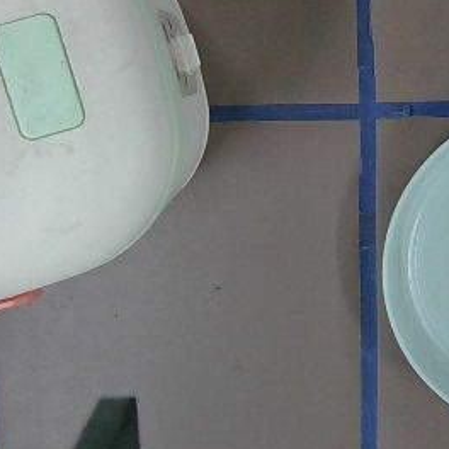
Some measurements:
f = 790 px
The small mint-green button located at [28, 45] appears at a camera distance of 30.0 cm.
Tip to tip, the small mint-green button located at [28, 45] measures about 4.6 cm.
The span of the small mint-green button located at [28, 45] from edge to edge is 2.5 cm.
